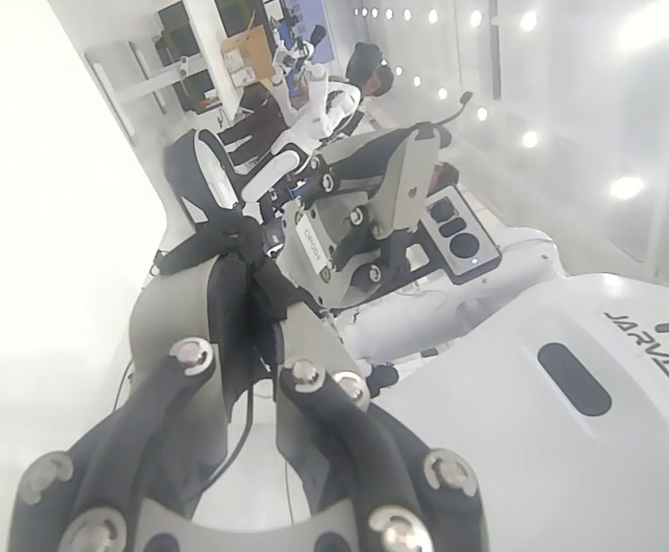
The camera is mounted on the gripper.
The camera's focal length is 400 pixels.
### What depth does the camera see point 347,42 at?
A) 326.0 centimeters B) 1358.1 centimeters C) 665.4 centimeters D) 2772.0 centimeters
C

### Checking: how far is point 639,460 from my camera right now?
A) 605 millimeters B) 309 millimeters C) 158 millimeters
B

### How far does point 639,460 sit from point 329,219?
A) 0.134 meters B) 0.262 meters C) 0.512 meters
B

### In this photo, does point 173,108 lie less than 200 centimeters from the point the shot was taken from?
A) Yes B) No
B

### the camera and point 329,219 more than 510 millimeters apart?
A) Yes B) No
B

